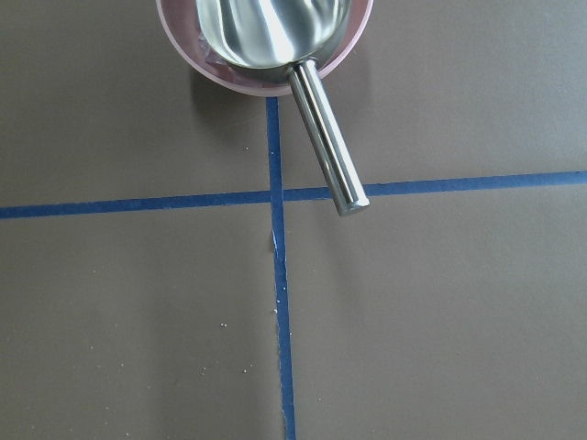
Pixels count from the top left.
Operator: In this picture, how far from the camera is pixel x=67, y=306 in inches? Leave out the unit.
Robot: 14.1
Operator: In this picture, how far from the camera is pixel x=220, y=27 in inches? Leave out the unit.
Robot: 10.6
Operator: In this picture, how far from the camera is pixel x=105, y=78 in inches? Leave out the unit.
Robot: 14.3
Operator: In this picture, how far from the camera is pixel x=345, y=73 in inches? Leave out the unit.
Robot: 13.9
